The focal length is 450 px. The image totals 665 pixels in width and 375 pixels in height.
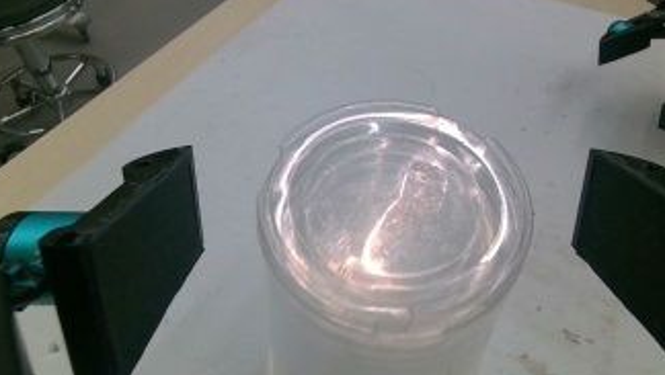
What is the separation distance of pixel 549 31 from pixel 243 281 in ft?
1.254

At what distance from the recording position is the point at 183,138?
34.4 centimetres

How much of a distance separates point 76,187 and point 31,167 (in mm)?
73

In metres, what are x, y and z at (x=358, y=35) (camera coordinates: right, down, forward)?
(0.025, -0.149, 0.430)

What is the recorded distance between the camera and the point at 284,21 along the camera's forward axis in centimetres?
44.6

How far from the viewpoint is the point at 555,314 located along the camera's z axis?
25.4 centimetres

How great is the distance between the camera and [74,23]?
152.1cm

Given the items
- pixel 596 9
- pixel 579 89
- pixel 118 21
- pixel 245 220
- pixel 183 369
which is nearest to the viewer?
pixel 183 369

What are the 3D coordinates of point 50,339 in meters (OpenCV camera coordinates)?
(-0.153, 0.082, 0.251)

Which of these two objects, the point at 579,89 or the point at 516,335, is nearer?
the point at 516,335

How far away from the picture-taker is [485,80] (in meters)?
0.386

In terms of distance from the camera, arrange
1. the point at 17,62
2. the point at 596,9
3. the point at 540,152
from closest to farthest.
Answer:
the point at 540,152 → the point at 596,9 → the point at 17,62

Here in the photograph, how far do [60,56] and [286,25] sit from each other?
42.41 inches

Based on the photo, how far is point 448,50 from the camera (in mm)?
415

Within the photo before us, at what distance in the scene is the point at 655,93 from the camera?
37.4 centimetres

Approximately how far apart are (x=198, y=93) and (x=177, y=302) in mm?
187

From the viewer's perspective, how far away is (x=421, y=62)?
15.87 inches

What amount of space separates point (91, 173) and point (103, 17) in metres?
1.555

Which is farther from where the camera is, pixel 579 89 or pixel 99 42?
pixel 99 42

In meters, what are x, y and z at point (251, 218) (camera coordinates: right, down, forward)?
(-0.053, 0.020, 0.298)

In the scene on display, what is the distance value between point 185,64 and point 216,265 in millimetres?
238

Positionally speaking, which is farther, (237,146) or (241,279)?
(237,146)

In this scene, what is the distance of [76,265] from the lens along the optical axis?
6.3cm
